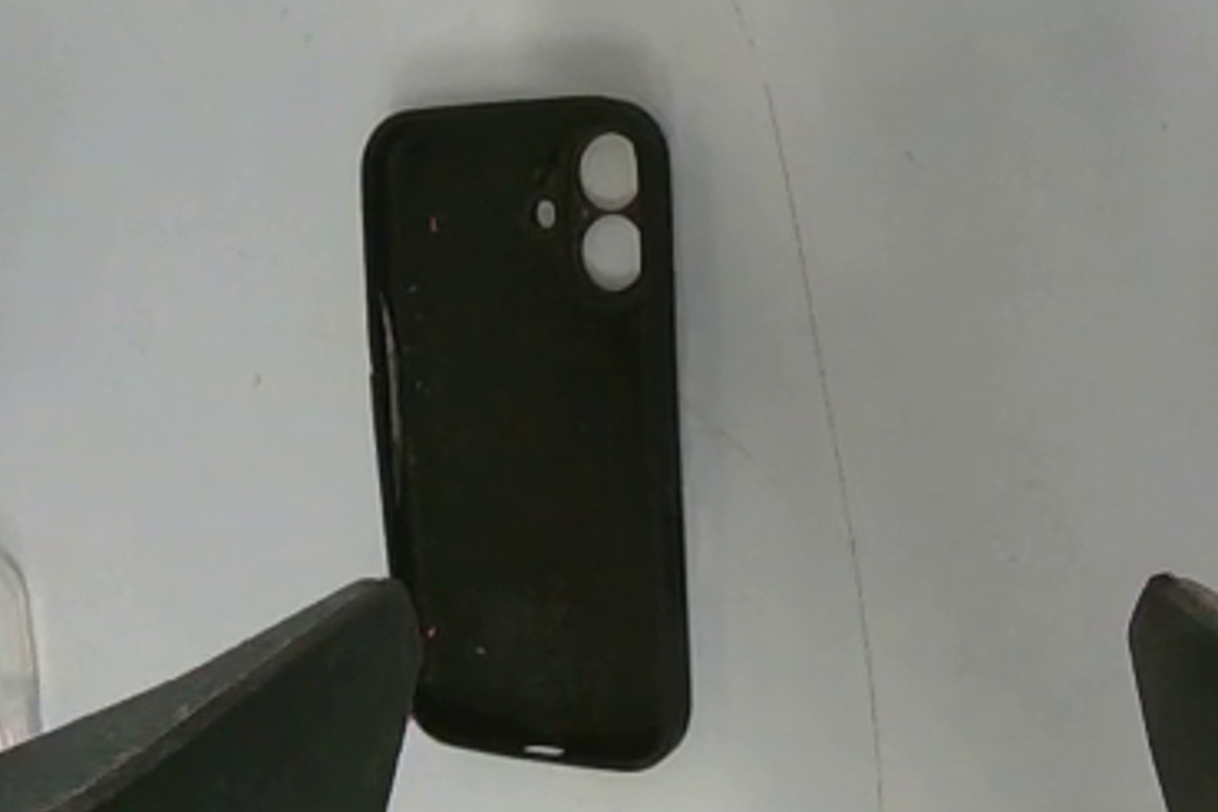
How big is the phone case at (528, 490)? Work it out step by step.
Physical size ≈ 15.4 cm
Opposite edges: (514, 105), (538, 758)
Size in pixels = √((538 - 514)² + (758 - 105)²) = 653 px
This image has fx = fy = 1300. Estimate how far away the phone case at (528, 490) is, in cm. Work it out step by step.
Depth = focal length · physical size / size in pixels = 1300 · 15.4 / 653 = 30.7 cm
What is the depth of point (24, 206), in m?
0.360
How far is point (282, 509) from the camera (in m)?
0.339
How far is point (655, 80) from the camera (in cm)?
27.7
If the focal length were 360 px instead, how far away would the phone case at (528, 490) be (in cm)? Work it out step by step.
Depth = focal length · physical size / size in pixels = 360 · 15.4 / 653 = 8.5 cm
